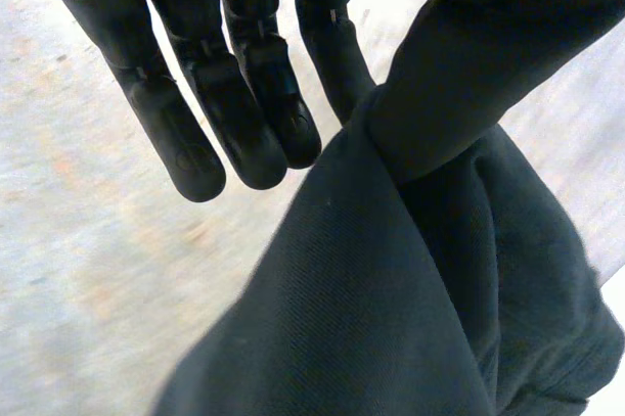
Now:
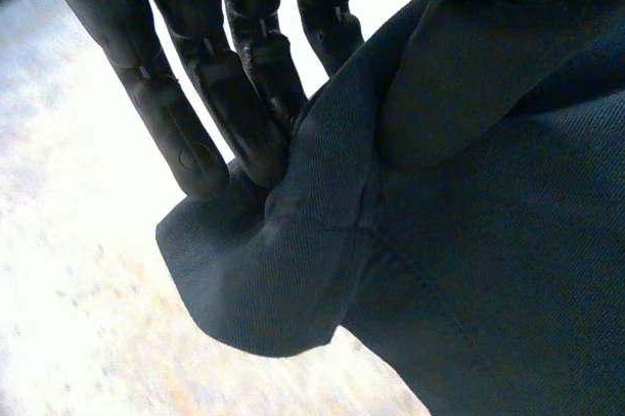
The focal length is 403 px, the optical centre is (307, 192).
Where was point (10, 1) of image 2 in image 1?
out of view
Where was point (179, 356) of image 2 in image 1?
[63, 128]
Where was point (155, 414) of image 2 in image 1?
[34, 174]
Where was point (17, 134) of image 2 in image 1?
out of view
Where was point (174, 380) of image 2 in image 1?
[56, 148]
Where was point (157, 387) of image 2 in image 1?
[37, 152]
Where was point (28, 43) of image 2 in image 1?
out of view
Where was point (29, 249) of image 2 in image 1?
out of view
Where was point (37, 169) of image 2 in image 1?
out of view
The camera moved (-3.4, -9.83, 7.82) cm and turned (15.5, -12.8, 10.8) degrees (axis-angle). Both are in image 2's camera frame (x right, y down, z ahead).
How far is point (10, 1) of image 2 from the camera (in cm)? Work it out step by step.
Same point in image 1: out of view, so can't triangulate
Depth ≈ 110.0 cm
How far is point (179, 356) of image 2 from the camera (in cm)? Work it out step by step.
Same point in image 1: (63, 128)
Lens distortion: small
With the camera's turn undone = (63, 128) rotated by (-15.5, 12.8, -10.8) degrees = (175, 273)
Parallax in y = 273 - 356 = -83 px
Pixels from centre = 273 - 192 = 81 px
Depth = (focal length × move down - pixels from centre × move ahead) / parallax = (403 × (-9.83) - 81 × 7.82) / (-83) = (-3961.49 - 633.42) / (-83) = -4594.91 / (-83) = 55.4 cm
